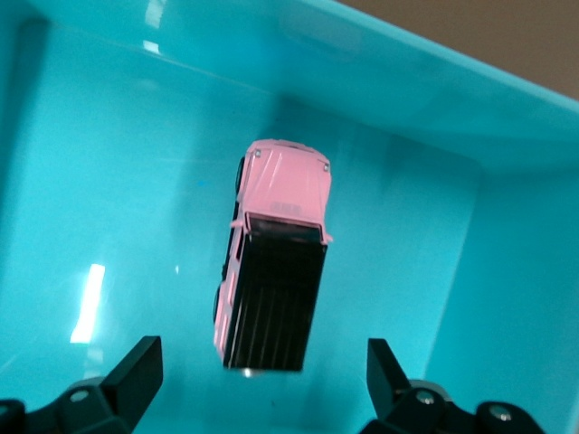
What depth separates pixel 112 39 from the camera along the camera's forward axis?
18.6 cm

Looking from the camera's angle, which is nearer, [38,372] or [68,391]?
[68,391]

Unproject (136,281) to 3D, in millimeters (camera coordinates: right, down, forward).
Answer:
(-92, 38, 207)

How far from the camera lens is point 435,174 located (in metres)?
0.24

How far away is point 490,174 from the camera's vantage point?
252mm

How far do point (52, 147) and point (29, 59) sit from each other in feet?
0.15

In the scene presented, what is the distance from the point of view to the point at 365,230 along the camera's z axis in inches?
9.36

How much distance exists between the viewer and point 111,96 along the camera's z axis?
0.632 feet

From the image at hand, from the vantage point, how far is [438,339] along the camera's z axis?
26.2cm

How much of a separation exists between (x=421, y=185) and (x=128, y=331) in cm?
21.2

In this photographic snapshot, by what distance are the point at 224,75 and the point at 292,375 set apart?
0.647 ft

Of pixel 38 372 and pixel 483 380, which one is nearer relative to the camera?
pixel 38 372

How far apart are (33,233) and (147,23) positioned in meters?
0.13

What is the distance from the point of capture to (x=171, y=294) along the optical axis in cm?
21.2

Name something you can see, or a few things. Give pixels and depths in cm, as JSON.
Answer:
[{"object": "pink jeep toy", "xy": [274, 259], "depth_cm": 17.2}]

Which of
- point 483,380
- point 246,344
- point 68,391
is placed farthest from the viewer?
point 483,380

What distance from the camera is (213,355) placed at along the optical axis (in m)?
0.22

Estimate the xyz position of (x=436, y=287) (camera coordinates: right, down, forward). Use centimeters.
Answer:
(10.7, 5.1, 25.7)
